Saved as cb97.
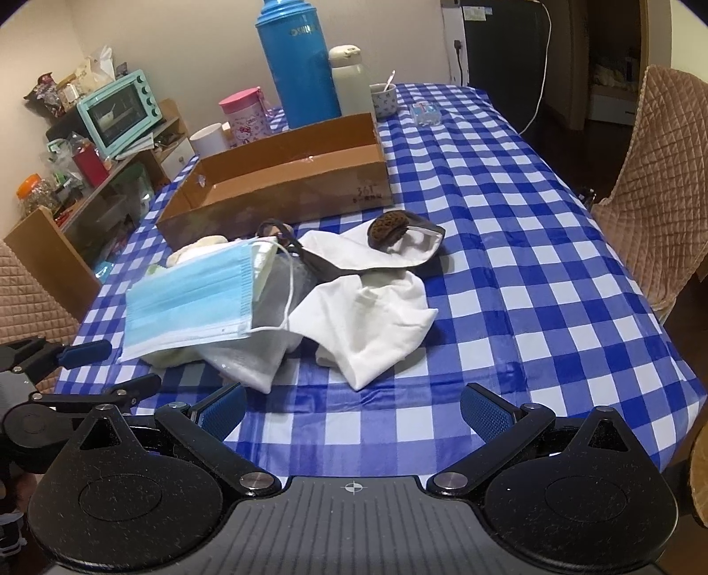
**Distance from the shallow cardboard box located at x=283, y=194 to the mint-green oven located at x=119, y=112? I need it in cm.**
122.7cm

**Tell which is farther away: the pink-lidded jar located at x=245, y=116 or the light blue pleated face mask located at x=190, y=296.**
the pink-lidded jar

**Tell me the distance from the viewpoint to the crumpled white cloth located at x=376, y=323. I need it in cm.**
27.4cm

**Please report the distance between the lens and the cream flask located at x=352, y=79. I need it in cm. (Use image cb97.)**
51.9cm

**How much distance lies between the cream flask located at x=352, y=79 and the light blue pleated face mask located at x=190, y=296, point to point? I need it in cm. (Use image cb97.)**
50.8cm

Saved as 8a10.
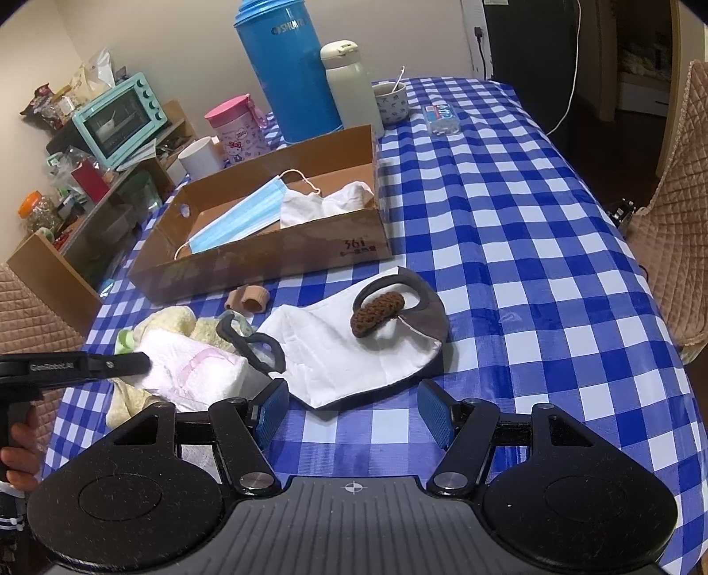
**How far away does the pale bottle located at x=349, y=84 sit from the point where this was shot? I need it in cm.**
43.6cm

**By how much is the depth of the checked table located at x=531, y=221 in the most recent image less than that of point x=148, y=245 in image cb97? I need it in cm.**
19.3cm

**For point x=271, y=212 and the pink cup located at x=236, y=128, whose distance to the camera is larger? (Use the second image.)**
the pink cup located at x=236, y=128

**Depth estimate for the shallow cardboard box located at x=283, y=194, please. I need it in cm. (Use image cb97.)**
39.5cm

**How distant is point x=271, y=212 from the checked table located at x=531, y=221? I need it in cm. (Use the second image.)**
34.1cm

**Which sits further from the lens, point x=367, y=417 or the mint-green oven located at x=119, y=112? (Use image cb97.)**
the mint-green oven located at x=119, y=112

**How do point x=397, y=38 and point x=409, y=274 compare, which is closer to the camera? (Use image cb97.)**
point x=409, y=274

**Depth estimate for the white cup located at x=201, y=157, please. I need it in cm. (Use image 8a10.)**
57.5cm

